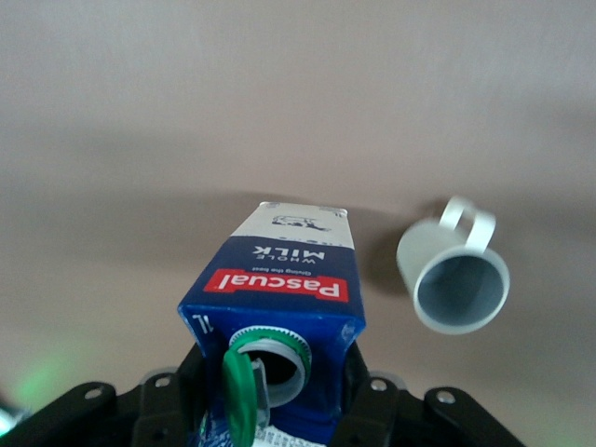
From the lens, pixel 465,121 is about 36.2 centimeters away.
From the lens, pixel 562,250 is about 40.1 centimeters away.
From the lens, pixel 135,362 is about 47.8 centimeters away.
From the lens, pixel 395,157 is about 37.7 centimeters away.
From the lens, pixel 250,400 is about 11.3 centimeters away.
From the lens, pixel 362,387 is about 11.4 centimeters away.
